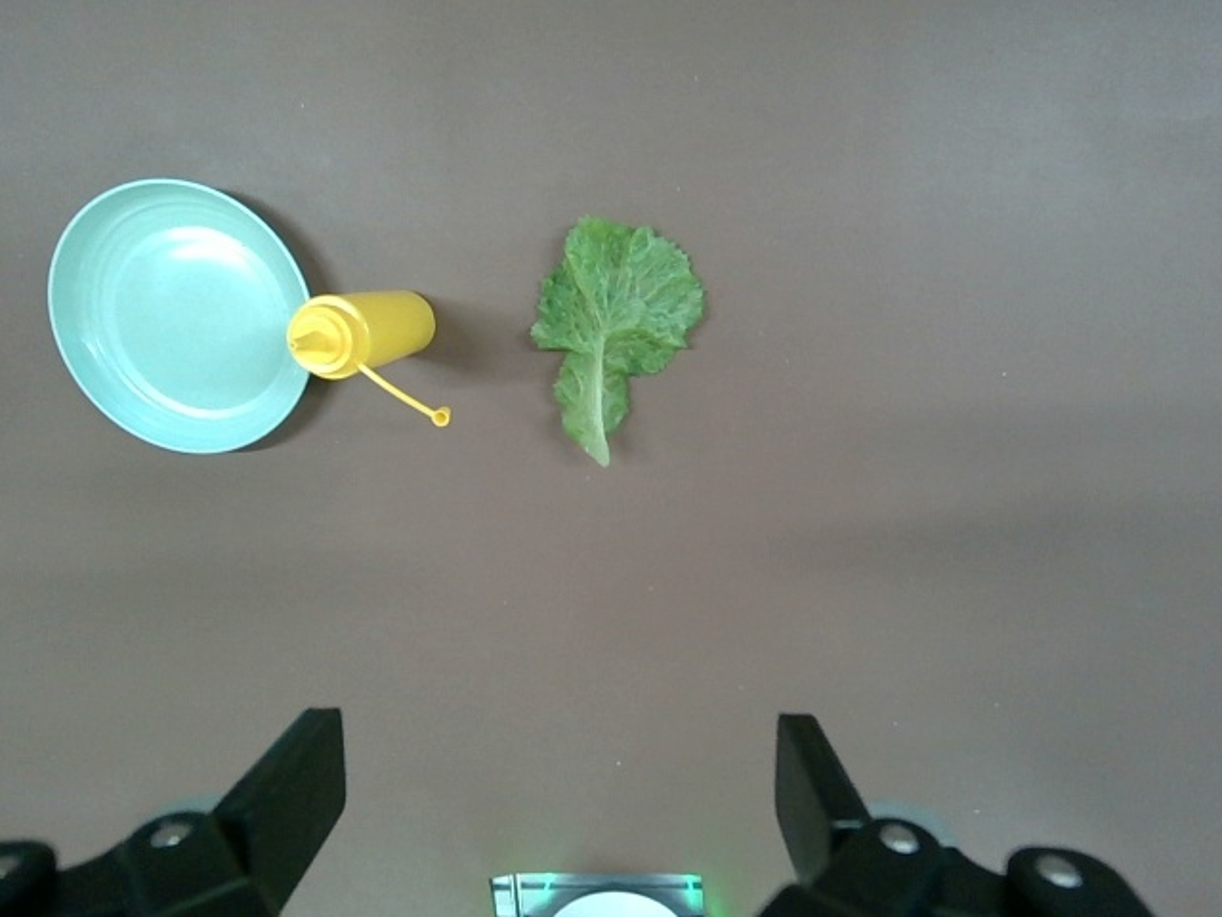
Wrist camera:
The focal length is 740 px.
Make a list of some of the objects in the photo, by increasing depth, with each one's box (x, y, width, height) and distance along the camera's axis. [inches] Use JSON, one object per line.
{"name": "yellow squeeze bottle", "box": [286, 290, 165, 136], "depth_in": 16.2}
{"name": "green lettuce leaf", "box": [531, 218, 174, 248], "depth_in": 20.7}
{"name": "turquoise plate", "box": [48, 180, 261, 273], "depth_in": 21.9}

